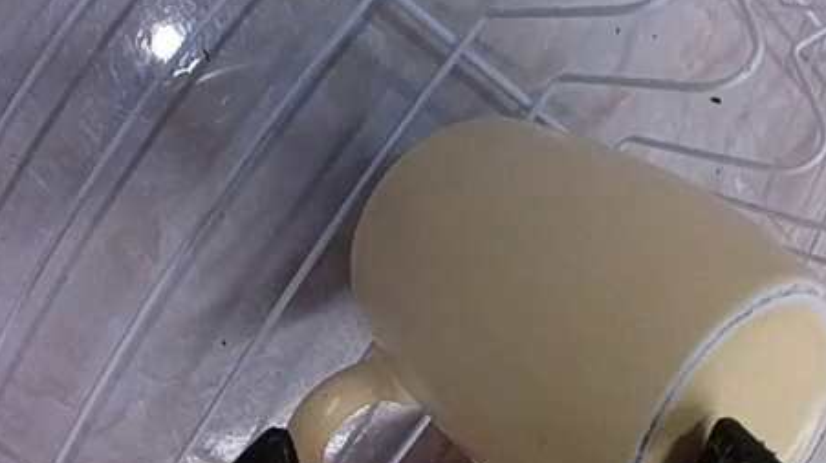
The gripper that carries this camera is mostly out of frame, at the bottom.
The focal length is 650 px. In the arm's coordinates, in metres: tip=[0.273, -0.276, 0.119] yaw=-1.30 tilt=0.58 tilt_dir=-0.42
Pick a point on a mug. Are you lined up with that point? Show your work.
Mug: pixel (572, 306)
Spot straight below the gripper: (471, 428)
Offset right in the picture ≈ 0.014 m
Offset up in the picture ≈ 0.024 m
Picture right, in the arm's axes = (cos(yaw), sin(yaw)) = (cos(-1.30), sin(-1.30)) = (0.267, -0.964)
Picture up, in the arm's axes = (-sin(yaw), cos(yaw)) = (0.964, 0.267)
Move = offset right × picture right + offset up × picture up = 0.014 × (0.267, -0.964) + 0.024 × (0.964, 0.267) = (0.027, -0.007) m
Goal = tip + move = (0.273, -0.276) + (0.027, -0.007) = (0.300, -0.283) m
Distance to move = √(0.027² + (-0.007)²) = 0.028 m
Lined up (within 0.02 m)? 0.028 ≥ 0.02, so no
